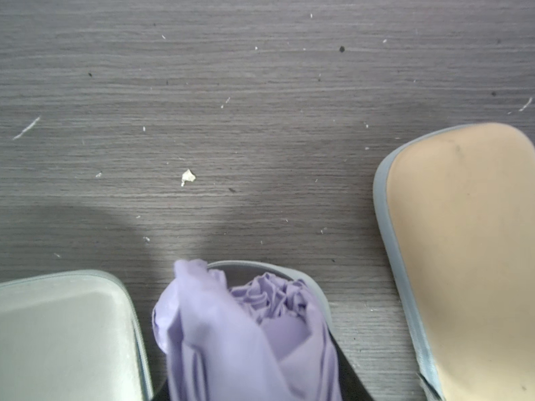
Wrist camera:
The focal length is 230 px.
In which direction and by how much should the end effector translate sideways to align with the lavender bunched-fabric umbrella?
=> left: 8 millimetres
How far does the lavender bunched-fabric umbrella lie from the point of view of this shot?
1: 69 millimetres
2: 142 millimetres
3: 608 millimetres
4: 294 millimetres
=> 1
